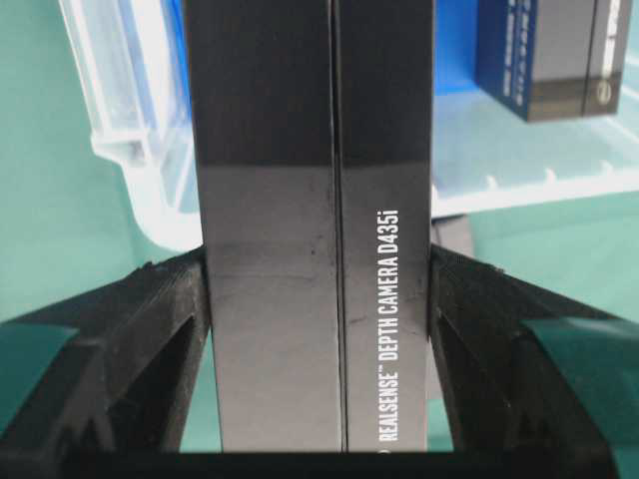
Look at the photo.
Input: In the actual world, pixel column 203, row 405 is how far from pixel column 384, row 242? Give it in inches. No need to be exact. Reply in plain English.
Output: Straight-line distance, pixel column 203, row 405 to pixel column 384, row 242: 17 inches.
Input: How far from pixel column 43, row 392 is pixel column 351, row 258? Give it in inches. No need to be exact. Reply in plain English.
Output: From pixel column 351, row 258 to pixel column 43, row 392 it is 3 inches.
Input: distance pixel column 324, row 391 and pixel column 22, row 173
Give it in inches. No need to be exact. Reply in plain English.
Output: A straight line from pixel column 324, row 391 to pixel column 22, row 173 would be 14 inches long.
